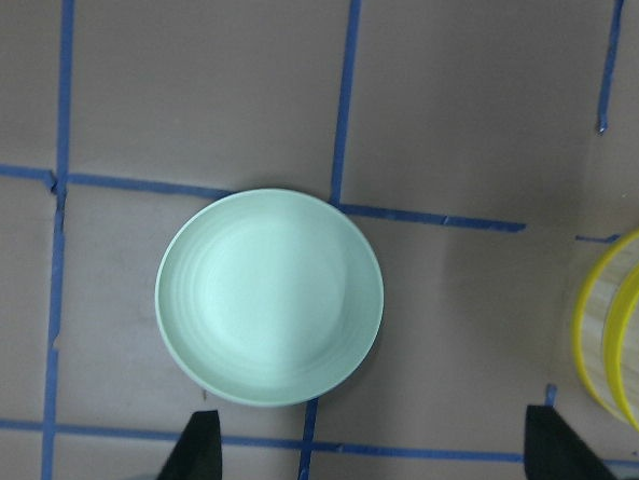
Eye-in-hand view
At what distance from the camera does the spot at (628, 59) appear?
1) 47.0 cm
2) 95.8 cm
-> 1
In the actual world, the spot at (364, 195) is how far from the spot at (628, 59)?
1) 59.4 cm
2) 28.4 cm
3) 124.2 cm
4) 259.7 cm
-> 2
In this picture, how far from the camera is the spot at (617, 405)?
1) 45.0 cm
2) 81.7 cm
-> 1
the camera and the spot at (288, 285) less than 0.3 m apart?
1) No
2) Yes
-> 1
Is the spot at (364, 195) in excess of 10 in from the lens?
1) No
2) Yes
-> 2
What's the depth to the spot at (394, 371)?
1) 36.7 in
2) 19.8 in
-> 2
